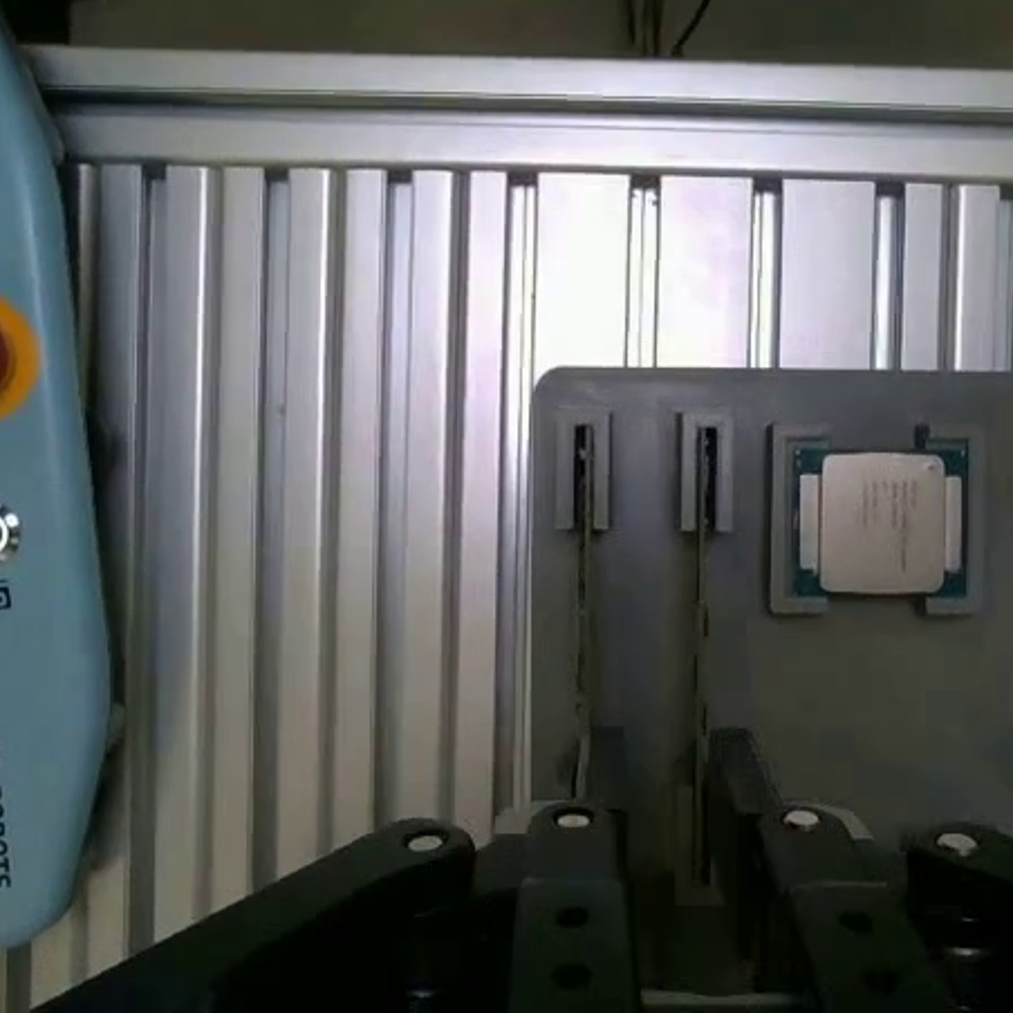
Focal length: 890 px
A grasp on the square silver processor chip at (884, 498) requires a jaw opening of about four centimetres.
